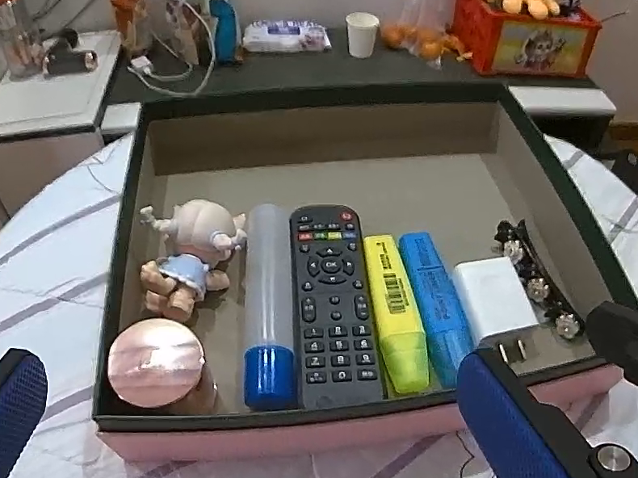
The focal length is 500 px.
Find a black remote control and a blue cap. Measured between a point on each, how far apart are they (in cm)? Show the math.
Black remote control: at (333, 306), depth ≈ 26.8 cm
Blue cap: at (270, 364), depth ≈ 24.0 cm
Difference across the image ≈ 4.3 cm
Depth difference = 26.8 - 24.0 = 2.8 cm
Straight-line distance = sqrt(difference across the image^2 + depth difference^2) = sqrt(4.3^2 + 2.8^2) = 5.1 cm
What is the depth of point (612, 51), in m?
1.193
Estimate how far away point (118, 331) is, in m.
0.235
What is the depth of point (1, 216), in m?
1.073
